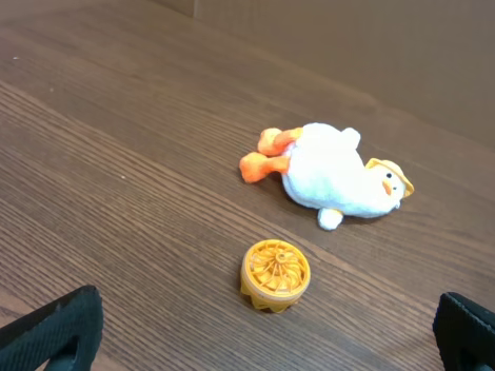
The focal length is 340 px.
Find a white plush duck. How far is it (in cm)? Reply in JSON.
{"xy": [340, 187], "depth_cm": 31.0}
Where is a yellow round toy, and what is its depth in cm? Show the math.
Location: (275, 266)
Edges: (241, 269), (309, 282)
Apparent size = sqrt((309 - 241)^2 + (282 - 269)^2) = 69 px
Physical size ≈ 5.1 cm
Distance from the camera = focal length * physical size / apparent size = 340 * 5.1 / 69 = 25.1 cm
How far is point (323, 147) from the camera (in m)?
0.313
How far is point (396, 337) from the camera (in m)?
0.263
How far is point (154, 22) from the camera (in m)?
0.591
